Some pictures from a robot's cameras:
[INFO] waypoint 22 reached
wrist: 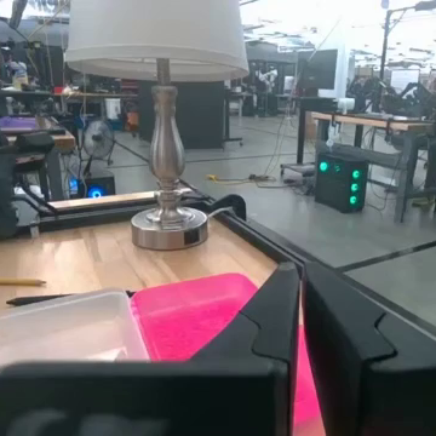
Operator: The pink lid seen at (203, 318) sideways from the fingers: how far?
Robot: 8.3 centimeters left.
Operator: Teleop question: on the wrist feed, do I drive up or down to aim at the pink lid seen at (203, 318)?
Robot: Down.
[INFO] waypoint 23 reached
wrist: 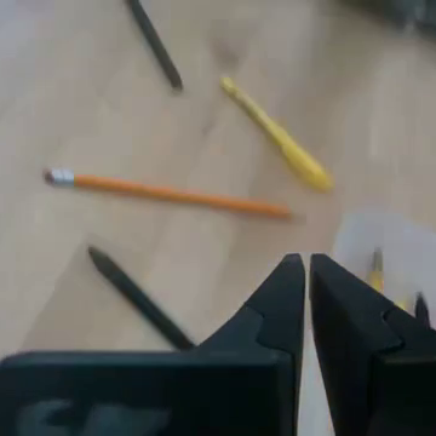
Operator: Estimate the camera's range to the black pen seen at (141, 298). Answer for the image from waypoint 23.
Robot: 24.2 centimeters.
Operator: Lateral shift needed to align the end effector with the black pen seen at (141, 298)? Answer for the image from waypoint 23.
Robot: 8.9 centimeters left.
